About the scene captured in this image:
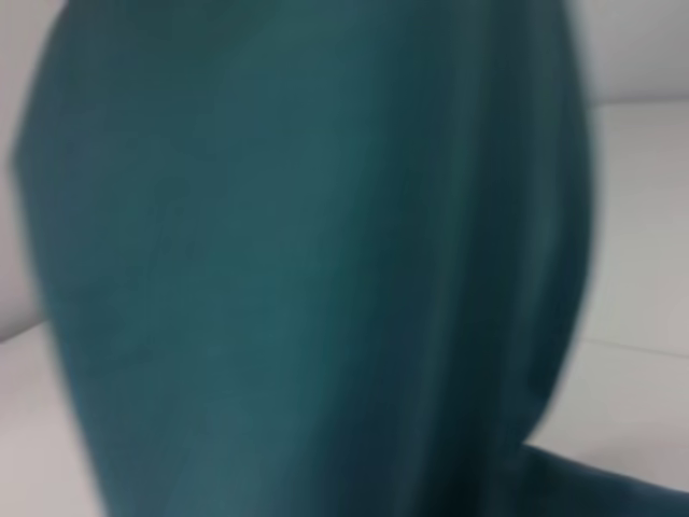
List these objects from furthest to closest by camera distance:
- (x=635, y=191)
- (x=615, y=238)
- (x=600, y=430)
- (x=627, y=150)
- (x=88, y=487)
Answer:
1. (x=627, y=150)
2. (x=635, y=191)
3. (x=615, y=238)
4. (x=88, y=487)
5. (x=600, y=430)

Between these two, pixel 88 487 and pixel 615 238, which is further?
pixel 615 238

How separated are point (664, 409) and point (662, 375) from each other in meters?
0.031

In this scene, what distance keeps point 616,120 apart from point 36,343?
2.364 feet

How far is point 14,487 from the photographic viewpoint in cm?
37.9

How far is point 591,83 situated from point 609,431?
2.382 feet

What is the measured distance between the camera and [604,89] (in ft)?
3.027

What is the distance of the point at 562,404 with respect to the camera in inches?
13.71

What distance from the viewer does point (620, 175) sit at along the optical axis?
2.158 feet

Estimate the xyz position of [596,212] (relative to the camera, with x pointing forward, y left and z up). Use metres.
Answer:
(0.580, -0.217, 0.043)

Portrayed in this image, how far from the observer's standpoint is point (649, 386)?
1.145ft

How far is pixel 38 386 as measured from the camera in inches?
19.25

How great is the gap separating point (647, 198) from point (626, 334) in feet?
0.773

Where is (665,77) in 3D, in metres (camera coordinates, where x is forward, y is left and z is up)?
(0.865, -0.413, 0.242)

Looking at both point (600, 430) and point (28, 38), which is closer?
point (600, 430)

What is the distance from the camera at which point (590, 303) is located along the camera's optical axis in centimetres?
44.0

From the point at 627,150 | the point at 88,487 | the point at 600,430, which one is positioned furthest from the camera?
the point at 627,150

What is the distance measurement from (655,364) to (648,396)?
0.030 m

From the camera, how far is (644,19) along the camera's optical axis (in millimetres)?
855

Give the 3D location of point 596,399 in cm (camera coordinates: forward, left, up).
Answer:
(34.8, -13.0, -7.3)

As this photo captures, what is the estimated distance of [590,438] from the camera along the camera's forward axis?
32.0 cm

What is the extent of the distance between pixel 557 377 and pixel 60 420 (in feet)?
1.047
